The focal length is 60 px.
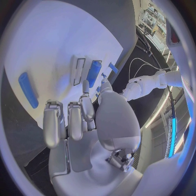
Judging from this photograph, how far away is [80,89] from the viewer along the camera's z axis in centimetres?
17.7

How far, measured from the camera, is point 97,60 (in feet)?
0.399

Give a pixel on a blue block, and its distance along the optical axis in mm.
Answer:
(93, 73), 126 mm

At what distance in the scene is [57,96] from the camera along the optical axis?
111 mm

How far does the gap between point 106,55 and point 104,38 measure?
0.061 metres

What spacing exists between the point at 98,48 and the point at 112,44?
0.232 ft

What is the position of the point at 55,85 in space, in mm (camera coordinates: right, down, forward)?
(-79, -20, 91)

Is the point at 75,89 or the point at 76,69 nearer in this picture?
the point at 76,69

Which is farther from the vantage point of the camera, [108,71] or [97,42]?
[108,71]

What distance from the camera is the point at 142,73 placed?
48.4 cm

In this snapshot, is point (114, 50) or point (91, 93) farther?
point (91, 93)

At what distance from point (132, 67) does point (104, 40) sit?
23.54 inches

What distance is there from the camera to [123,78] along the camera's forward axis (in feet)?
1.987

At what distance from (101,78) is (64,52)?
19.5 cm

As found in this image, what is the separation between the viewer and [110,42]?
13.3 centimetres

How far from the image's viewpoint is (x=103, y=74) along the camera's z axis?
0.220 metres

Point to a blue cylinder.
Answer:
(28,90)

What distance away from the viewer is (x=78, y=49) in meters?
0.084

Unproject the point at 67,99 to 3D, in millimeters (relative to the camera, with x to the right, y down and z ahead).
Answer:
(-86, 5, 157)
